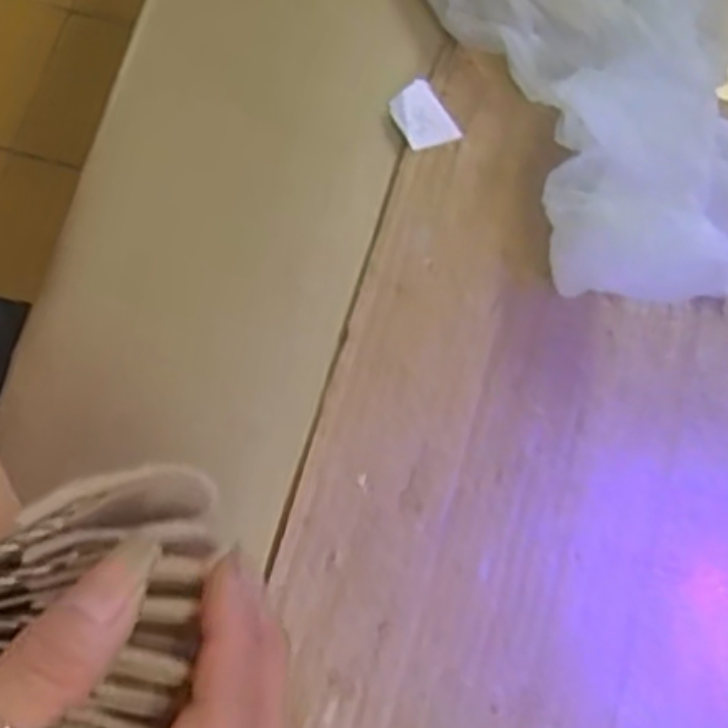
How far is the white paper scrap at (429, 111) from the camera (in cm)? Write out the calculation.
Opposite edges: (407, 83), (449, 145)
Physical size ≈ 3.1 cm
Size in pixels = √((449 − 407)² + (145 − 83)²) = 75 px
Focal length ≈ 990 px
Depth = focal length × physical size / size in pixels = 990 × 3.1 / 75 = 40.9 cm
